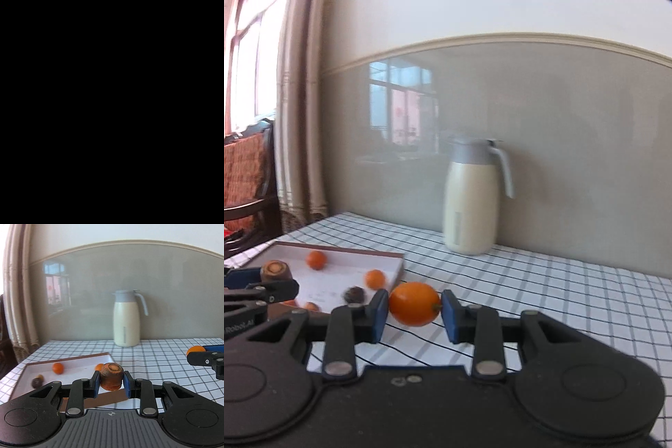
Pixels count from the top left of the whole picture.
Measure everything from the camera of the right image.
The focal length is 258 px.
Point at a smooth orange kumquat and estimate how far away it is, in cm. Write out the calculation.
Location: (414, 303)
Edge pixels: (414, 281), (414, 326)
Span in pixels = 326 - 281 = 45 px
Real span ~ 2.5 cm
Distance = focal length * real span / span in pixels = 258 * 2.5 / 45 = 14.3 cm
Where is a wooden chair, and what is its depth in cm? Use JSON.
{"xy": [225, 193], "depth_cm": 121.4}
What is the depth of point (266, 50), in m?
1.124
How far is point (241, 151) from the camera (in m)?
1.075
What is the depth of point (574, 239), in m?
0.567
